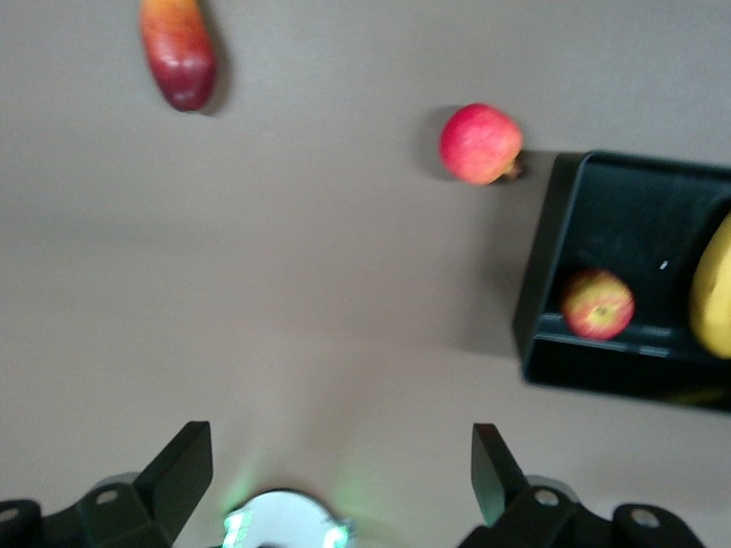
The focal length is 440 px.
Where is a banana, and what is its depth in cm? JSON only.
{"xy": [713, 291], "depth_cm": 46.9}
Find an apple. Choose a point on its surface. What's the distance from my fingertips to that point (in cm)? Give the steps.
Where the fingertips would meet: at (341, 446), depth ~ 16.4 cm
Apple: at (596, 303), depth ~ 45.8 cm
Ahead = object depth - fingertip depth = 45.8 - 16.4 = 29.4 cm
Right of the fingertips ~ 24.7 cm
Down from the fingertips ~ -3.7 cm
Distance = sqrt(ahead**2 + right**2 + down**2) = sqrt(29.4**2 + 24.7**2 + (-3.7)**2) = 38.6 cm
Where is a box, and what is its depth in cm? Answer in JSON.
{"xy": [537, 287], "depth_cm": 45.4}
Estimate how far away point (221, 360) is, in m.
0.610
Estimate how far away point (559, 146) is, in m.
0.473
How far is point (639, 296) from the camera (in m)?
0.525
